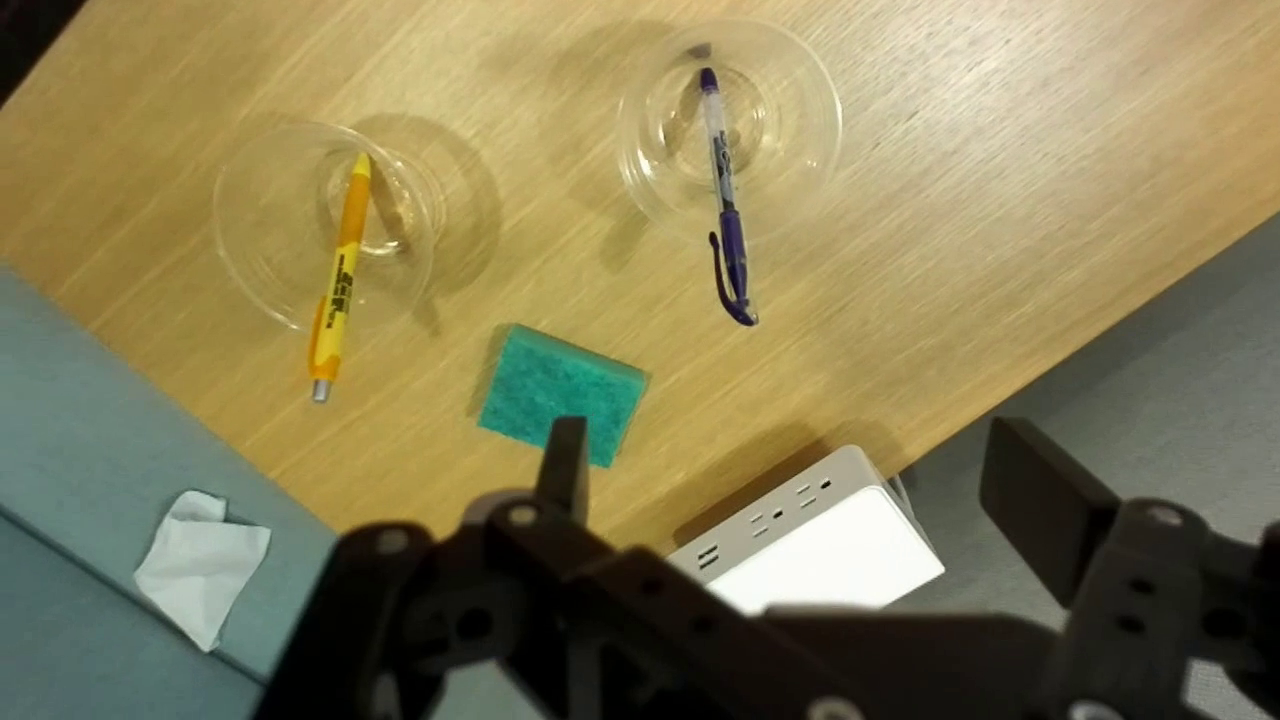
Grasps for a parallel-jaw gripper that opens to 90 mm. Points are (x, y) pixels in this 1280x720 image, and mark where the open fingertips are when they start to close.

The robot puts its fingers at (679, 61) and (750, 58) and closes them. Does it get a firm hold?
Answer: No

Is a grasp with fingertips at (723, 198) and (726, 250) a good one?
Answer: No

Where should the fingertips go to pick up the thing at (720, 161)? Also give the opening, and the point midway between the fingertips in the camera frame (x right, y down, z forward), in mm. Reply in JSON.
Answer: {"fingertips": [[693, 216], [758, 209]], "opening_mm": 31, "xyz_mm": [38, -71, 353]}

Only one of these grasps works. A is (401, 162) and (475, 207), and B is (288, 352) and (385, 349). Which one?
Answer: B

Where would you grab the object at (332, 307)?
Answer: [[320, 224], [332, 402]]

